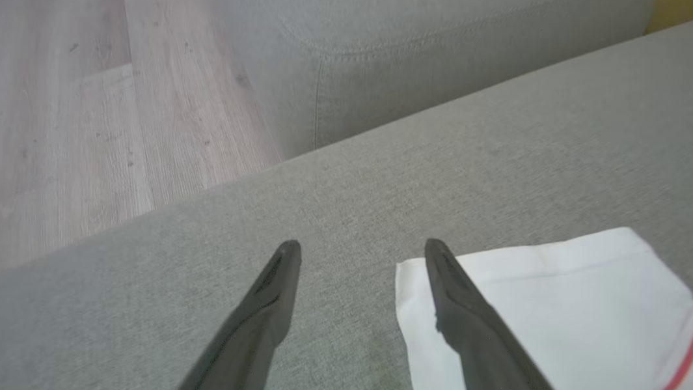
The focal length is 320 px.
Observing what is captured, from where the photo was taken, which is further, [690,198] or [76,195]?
[76,195]

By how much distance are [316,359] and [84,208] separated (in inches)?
27.39

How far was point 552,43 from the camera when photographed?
1.303ft

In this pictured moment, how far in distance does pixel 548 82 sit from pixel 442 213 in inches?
6.62

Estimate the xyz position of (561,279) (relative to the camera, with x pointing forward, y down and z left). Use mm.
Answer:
(153, 43, -111)

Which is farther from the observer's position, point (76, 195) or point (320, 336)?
point (76, 195)

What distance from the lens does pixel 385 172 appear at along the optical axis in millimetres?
212

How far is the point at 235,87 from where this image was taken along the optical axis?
31.40 inches

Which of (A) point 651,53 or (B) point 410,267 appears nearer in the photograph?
(B) point 410,267

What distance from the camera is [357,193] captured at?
20.3 centimetres

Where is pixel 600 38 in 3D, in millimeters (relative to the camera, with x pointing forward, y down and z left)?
(424, -215, -347)

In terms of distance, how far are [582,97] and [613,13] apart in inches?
11.79

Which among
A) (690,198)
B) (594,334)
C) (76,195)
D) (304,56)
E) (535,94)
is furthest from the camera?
(76,195)

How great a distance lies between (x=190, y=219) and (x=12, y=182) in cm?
75.8

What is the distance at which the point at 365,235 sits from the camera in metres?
0.183

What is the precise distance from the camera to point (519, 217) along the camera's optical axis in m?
0.181

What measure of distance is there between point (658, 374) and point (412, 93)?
0.314 metres

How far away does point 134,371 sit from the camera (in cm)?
15.0

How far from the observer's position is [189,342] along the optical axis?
0.155 m

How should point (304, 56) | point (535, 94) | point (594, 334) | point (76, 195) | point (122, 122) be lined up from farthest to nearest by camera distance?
point (122, 122)
point (76, 195)
point (304, 56)
point (535, 94)
point (594, 334)

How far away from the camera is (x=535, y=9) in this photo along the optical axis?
14.68 inches

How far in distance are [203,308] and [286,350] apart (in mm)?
51

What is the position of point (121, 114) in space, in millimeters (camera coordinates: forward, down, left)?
(758, -185, 518)
